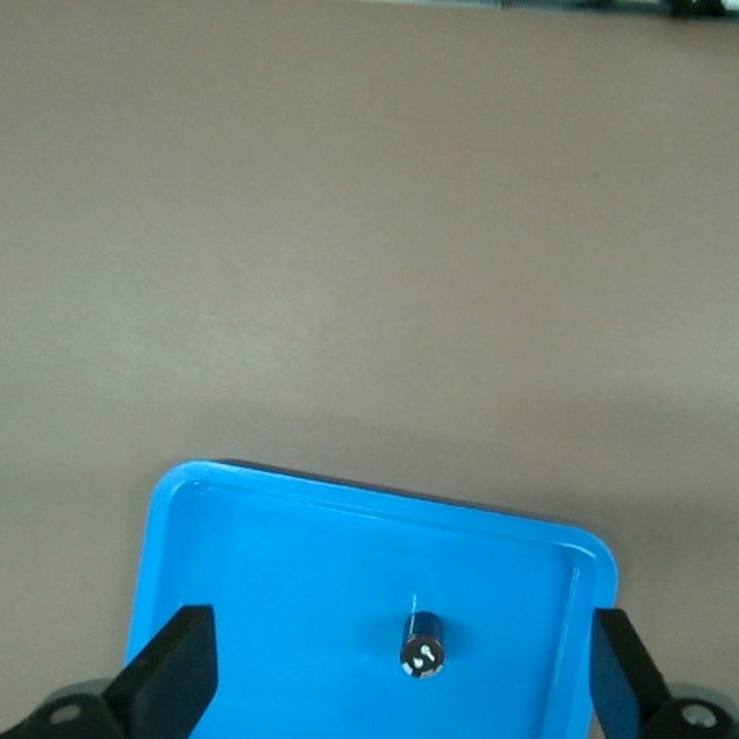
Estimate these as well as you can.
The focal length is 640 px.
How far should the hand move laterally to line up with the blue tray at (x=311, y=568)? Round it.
3 inches left.
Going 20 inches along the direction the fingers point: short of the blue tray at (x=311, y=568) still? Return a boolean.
False
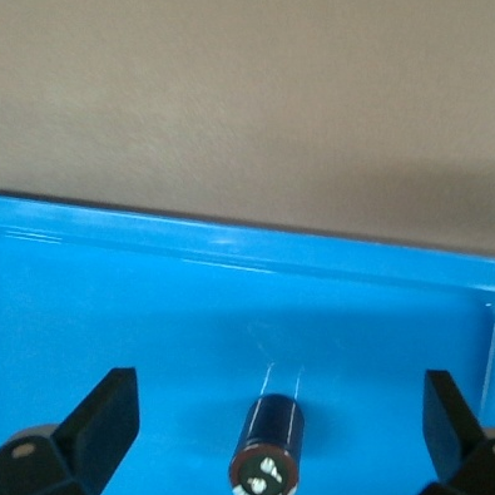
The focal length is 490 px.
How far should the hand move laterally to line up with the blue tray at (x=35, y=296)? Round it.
5 inches left.
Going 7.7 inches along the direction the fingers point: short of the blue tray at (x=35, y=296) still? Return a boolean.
False
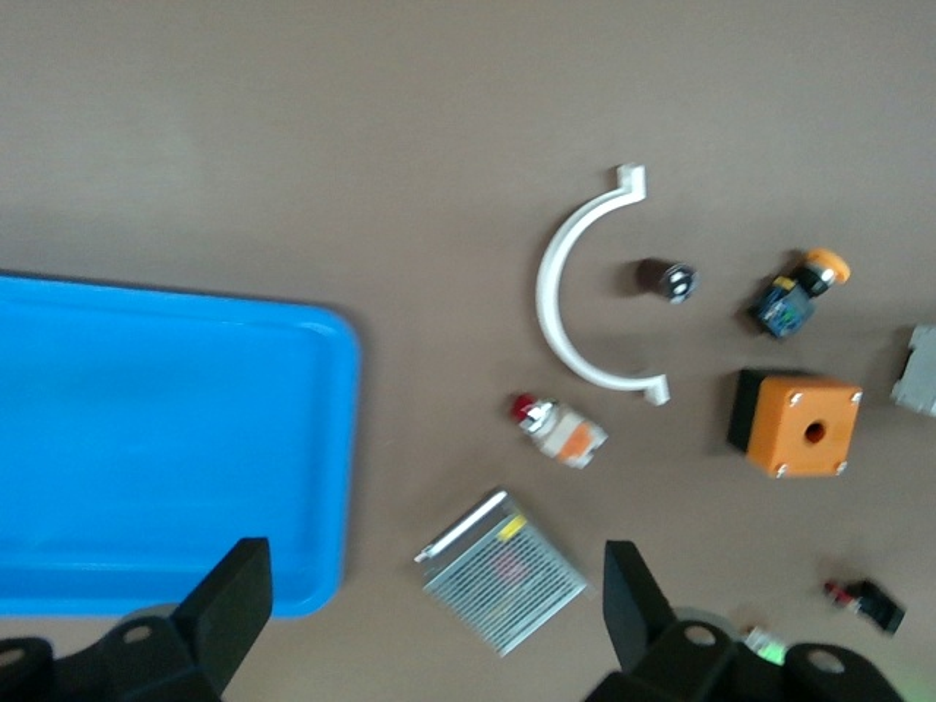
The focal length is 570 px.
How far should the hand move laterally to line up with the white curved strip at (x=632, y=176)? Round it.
5 inches right.
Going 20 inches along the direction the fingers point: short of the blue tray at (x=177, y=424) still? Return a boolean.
False
